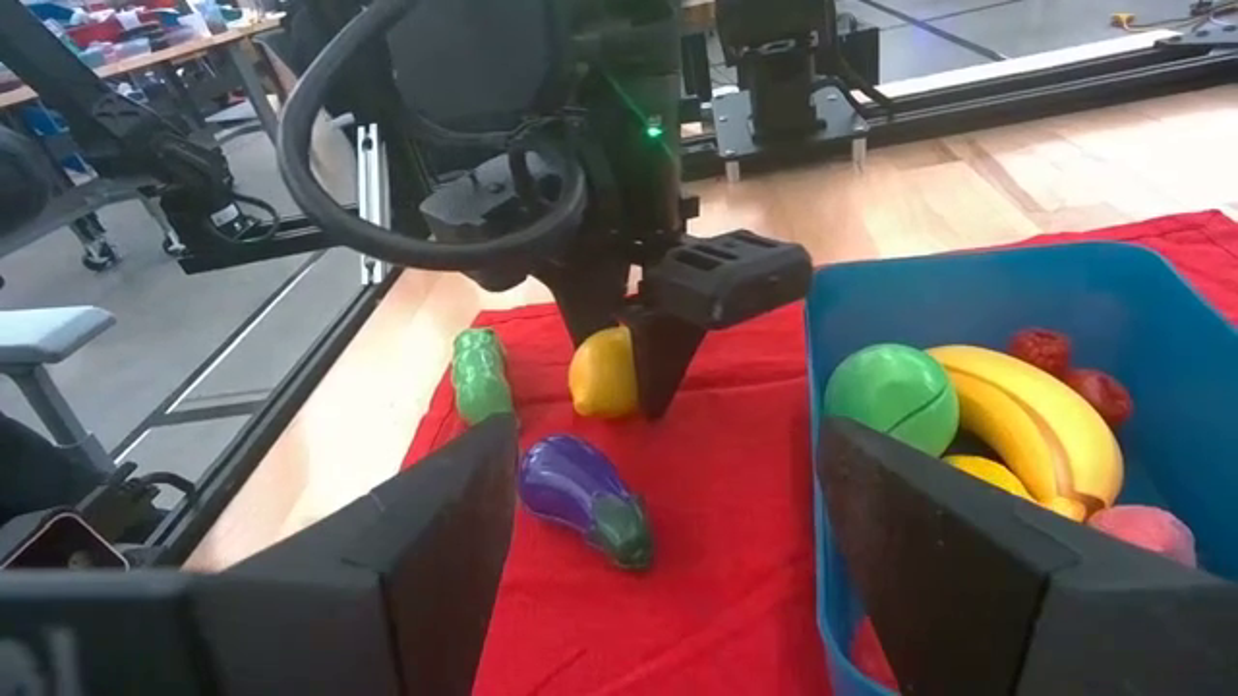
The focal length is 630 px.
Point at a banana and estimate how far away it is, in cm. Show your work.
Location: (1037, 418)
Edges: (997, 450), (1064, 383)
Span in pixels = √((1064 − 997)² + (450 − 383)²) = 95 px
Actual span ≈ 3.5 cm
Depth = focal length × actual span / span in pixels = 630 × 3.5 / 95 = 23.2 cm
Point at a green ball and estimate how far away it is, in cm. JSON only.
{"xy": [890, 395], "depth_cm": 22.8}
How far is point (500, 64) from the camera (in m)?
0.192
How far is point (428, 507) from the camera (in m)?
0.070
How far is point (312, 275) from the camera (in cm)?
286.6
